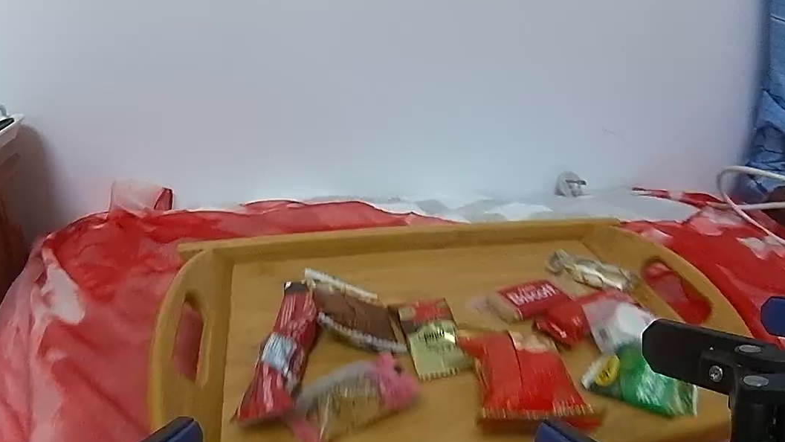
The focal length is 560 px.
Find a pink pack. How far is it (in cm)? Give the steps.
Position in the image: (354, 401)
Edges: (291, 429), (404, 372)
Size in the image = √((404 − 291)² + (429 − 372)²) = 127 px
Actual size ≈ 6.3 cm
Distance from the camera = focal length × actual size ÷ size in the image = 560 × 6.3 ÷ 127 = 27.8 cm
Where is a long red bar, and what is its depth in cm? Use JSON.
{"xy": [278, 362], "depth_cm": 28.9}
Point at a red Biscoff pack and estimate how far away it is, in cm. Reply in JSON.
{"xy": [533, 297], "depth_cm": 36.7}
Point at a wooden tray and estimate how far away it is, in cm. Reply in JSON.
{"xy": [221, 282], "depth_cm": 38.4}
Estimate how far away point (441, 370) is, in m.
0.306
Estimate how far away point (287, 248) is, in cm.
42.0
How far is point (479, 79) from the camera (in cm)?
57.9
